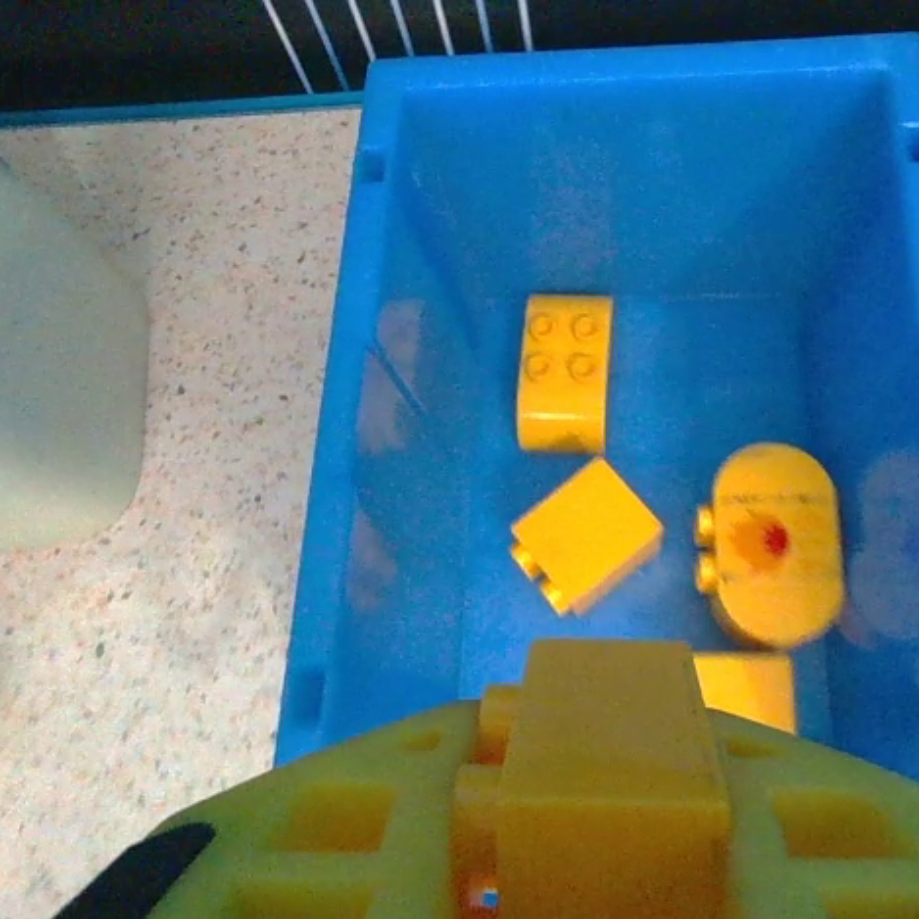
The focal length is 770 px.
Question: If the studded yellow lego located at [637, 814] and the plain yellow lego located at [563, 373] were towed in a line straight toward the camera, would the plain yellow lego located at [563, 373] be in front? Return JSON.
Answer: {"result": "no"}

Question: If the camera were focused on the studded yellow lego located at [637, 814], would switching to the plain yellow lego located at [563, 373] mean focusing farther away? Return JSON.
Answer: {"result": "yes"}

